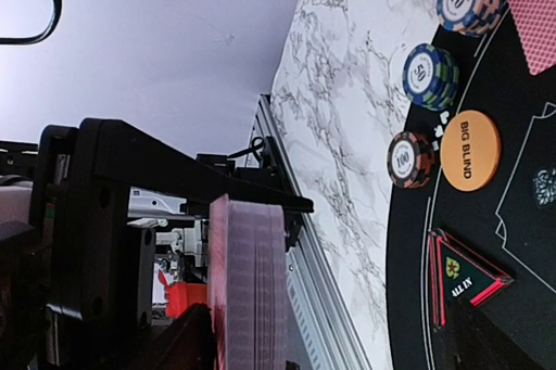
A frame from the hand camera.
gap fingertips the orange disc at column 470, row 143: 6.1 inches
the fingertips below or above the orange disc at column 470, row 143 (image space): below
